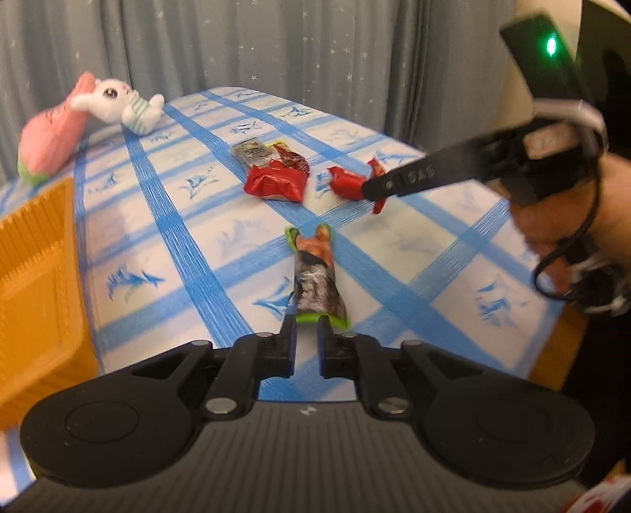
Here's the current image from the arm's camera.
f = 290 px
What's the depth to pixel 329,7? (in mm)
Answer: 821mm.
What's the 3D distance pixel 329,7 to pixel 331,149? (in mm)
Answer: 868mm.
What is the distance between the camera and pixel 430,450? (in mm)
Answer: 44mm.
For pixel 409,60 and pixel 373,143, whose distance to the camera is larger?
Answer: Pixel 409,60.
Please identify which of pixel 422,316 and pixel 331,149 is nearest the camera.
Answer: Pixel 422,316.
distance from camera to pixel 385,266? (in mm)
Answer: 246mm.
